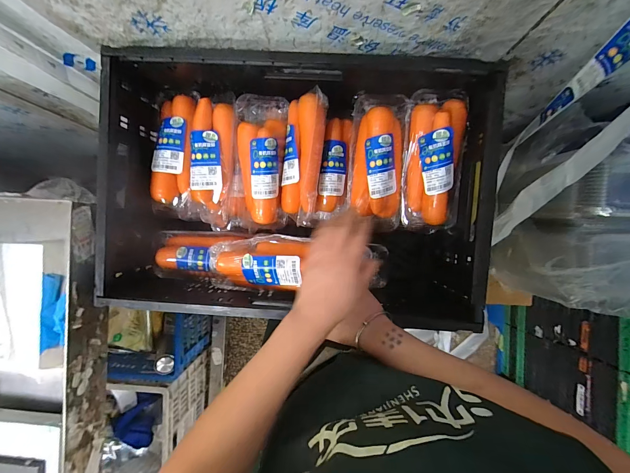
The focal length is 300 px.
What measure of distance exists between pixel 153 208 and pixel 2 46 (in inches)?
11.99

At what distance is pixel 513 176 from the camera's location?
0.708m

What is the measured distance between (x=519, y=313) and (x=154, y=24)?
1242 millimetres

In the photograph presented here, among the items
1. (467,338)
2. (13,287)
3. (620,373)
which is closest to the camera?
(13,287)

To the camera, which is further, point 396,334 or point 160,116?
point 160,116

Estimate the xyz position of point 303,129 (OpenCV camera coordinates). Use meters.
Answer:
(-0.020, -0.179, 0.502)

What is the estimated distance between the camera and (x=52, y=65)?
0.490 m

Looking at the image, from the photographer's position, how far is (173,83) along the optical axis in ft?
1.874

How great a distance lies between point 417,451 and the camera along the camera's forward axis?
0.223 m

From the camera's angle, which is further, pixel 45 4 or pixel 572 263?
pixel 572 263

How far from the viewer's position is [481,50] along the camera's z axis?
479 mm

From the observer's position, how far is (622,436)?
716 mm

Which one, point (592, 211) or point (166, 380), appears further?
point (166, 380)

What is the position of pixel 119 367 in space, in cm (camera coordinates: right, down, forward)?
(-66.3, 44.4, 101.8)

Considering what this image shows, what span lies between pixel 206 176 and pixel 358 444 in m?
0.451

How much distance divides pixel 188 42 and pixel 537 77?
2.049 ft

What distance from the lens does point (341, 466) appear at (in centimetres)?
22.2

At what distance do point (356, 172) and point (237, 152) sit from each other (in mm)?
214

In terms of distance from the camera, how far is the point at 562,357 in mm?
864

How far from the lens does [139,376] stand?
0.978 m

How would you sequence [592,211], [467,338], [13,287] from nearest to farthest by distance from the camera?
[13,287], [592,211], [467,338]

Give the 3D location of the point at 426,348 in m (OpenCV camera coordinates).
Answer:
(0.139, 0.140, 0.373)

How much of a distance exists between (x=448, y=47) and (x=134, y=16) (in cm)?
45.3
